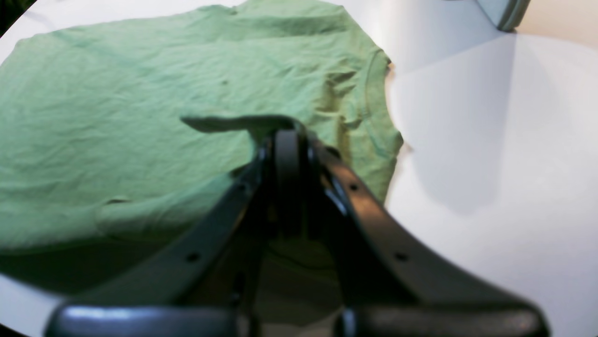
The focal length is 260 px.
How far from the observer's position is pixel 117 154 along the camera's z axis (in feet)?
0.924

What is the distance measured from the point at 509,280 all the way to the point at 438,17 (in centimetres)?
38.3

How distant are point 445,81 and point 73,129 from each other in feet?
1.496

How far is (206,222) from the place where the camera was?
0.231 feet

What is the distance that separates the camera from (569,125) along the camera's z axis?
256 millimetres

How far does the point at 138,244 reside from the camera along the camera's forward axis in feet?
0.668

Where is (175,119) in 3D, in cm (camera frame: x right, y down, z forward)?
(-14.9, -5.9, 30.7)

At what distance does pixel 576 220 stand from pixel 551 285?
0.066 m

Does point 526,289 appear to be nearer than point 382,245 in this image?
No

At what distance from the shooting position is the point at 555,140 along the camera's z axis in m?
0.247

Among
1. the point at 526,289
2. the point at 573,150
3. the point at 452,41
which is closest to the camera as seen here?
the point at 526,289

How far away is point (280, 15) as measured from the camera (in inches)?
15.64

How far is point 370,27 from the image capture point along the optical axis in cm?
38.7

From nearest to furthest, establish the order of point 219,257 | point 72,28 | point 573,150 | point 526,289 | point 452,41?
point 219,257
point 526,289
point 573,150
point 452,41
point 72,28

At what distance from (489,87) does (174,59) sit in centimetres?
42.3

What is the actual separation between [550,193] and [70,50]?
679 mm

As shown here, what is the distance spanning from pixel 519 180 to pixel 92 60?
0.583m

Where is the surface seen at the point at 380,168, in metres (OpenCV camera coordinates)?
(0.076, -0.001, 0.242)

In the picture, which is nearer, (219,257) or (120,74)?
(219,257)

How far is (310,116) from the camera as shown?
10.69 inches

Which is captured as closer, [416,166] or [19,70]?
[416,166]

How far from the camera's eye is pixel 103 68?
1.262 feet

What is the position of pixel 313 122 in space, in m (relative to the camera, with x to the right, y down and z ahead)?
(0.014, -0.049, 0.269)
